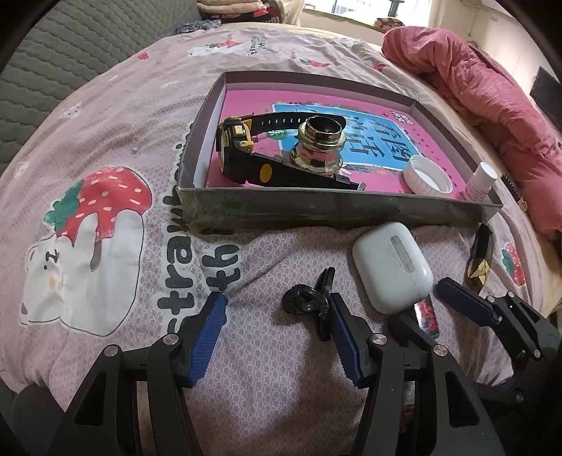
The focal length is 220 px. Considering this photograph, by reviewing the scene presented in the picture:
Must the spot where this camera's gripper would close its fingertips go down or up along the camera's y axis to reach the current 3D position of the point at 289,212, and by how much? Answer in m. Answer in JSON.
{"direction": "up", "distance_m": 0.051}

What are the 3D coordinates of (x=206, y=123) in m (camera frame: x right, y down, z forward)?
(-0.061, -0.101, 0.161)

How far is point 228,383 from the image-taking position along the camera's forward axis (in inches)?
3.58

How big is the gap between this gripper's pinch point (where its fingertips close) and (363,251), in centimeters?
6.2

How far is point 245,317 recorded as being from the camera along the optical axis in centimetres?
10.9

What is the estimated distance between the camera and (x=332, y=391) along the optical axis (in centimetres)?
9.5

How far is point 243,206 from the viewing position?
116mm

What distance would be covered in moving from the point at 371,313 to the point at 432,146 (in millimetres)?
249

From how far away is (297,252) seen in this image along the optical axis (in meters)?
0.131

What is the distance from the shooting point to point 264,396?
0.298 ft

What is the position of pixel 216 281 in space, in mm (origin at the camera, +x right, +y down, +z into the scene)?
(-33, 23, 114)

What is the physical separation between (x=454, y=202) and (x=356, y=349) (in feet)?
0.447

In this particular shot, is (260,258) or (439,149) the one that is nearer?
(260,258)

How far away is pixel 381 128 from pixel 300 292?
0.227 m

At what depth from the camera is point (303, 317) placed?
11.4 cm

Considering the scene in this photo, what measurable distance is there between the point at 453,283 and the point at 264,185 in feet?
0.507

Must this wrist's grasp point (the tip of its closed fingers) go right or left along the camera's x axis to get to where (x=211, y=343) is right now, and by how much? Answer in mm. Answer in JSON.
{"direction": "left", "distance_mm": 30}

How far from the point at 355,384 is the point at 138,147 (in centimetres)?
24.8

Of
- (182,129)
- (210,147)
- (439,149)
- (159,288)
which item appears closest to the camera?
(159,288)

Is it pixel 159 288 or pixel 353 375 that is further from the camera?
pixel 159 288

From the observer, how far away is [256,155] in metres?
0.119

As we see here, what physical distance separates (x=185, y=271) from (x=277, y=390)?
0.269ft

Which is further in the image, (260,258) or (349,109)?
(349,109)

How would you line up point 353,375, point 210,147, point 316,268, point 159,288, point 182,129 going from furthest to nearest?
point 182,129 > point 210,147 > point 316,268 > point 159,288 > point 353,375

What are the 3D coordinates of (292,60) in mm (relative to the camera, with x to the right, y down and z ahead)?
(30, -351, 315)

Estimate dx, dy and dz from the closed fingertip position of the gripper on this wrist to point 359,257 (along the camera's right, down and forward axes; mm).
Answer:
(53, -24, 3)

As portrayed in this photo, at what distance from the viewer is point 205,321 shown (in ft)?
0.285
